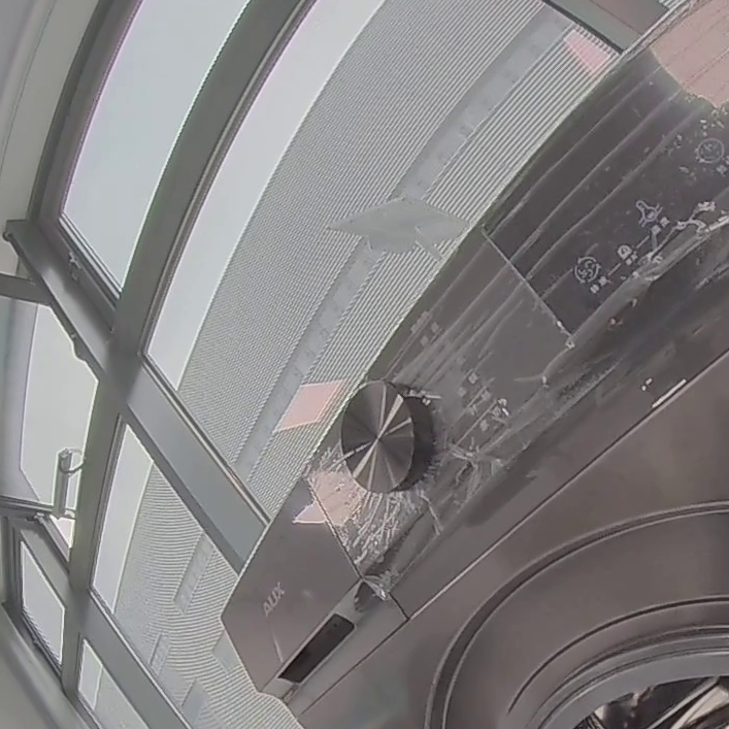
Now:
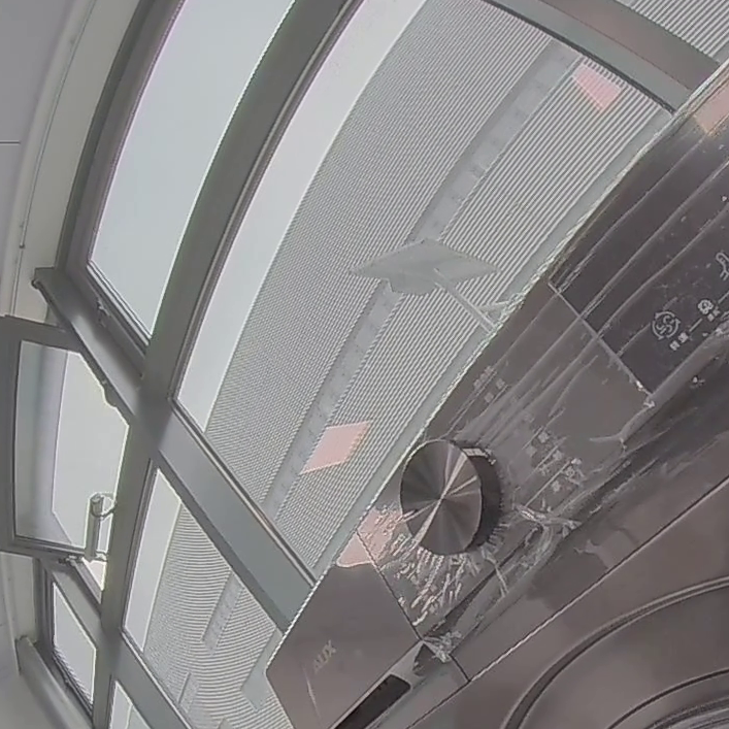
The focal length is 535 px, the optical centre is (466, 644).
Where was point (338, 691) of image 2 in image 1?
[287, 633]
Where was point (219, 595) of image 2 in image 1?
[190, 556]
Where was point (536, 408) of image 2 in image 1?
[467, 351]
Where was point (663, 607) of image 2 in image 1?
[587, 545]
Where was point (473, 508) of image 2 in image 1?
[407, 447]
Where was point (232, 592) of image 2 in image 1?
[203, 553]
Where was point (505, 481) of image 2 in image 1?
[438, 420]
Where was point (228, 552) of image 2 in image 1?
[195, 508]
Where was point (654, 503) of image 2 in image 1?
[576, 442]
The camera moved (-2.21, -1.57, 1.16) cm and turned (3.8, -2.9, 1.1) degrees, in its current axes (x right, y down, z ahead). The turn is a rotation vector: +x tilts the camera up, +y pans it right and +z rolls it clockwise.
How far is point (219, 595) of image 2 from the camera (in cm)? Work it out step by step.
In image 1: (190, 556)
Lens distortion: too large to triangulate
Depth ≈ 185.1 cm
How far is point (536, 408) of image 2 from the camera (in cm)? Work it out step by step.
In image 1: (467, 351)
Lens distortion: too large to triangulate
Depth ≈ 23.0 cm
